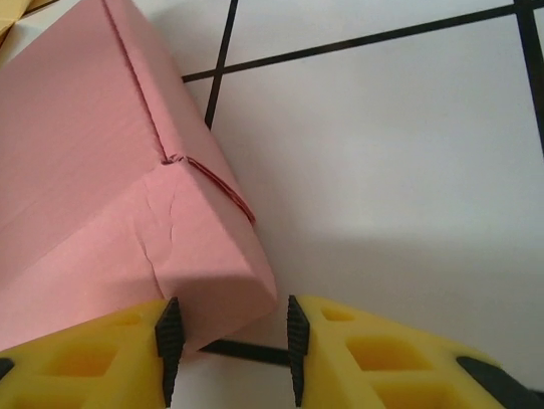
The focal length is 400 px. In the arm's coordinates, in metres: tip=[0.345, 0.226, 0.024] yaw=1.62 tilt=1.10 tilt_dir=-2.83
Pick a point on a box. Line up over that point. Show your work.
Box: pixel (54, 179)
Spot straight below the gripper: (232, 318)
Error right in the picture ≈ -0.041 m
Error up in the picture ≈ 0.037 m
Picture right, in the arm's axes = (cos(yaw), sin(yaw)) = (cos(1.62), sin(1.62)) = (-0.049, 0.999)
Picture up, in the arm's axes = (-sin(yaw), cos(yaw)) = (-0.999, -0.049)
Move = error right × picture right + error up × picture up = -0.041 × (-0.049, 0.999) + 0.037 × (-0.999, -0.049) = (-0.035, -0.043) m
Goal = tip + move = (0.345, 0.226) + (-0.035, -0.043) = (0.310, 0.183) m
Distance to move = √((-0.035)² + (-0.043)²) = 0.055 m
Lined up before moving (within 0.02 m)? 0.055 ≥ 0.02, so no
